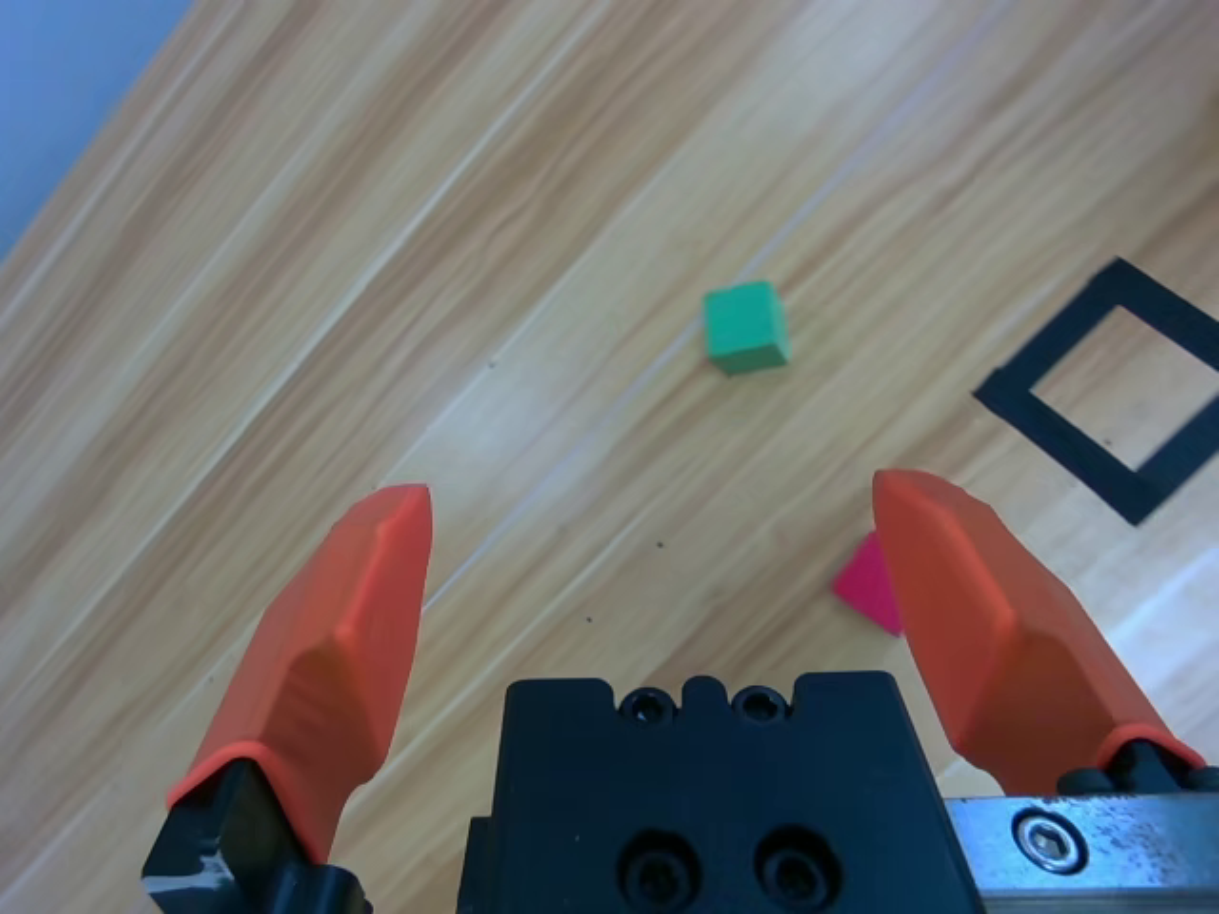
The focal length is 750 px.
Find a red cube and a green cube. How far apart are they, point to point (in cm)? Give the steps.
Red cube: at (867, 583), depth ≈ 37.9 cm
Green cube: at (743, 326), depth ≈ 43.1 cm
Offset in the image plane ≈ 15.0 cm
Depth offset = 43.1 - 37.9 = 5.2 cm
Distance = sqrt(offset in the image plane^2 + depth offset^2) = sqrt(15.0^2 + 5.2^2) = 15.9 cm
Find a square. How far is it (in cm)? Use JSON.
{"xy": [1124, 475], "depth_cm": 37.6}
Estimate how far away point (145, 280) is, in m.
0.735
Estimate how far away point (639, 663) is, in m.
0.463
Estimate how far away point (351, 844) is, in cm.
52.6
